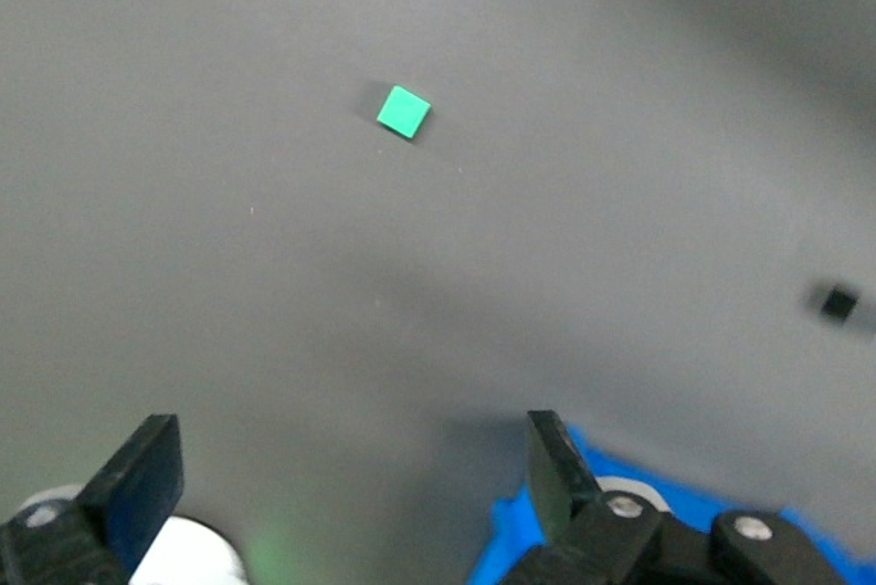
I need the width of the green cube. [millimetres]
39
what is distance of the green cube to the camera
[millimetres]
545
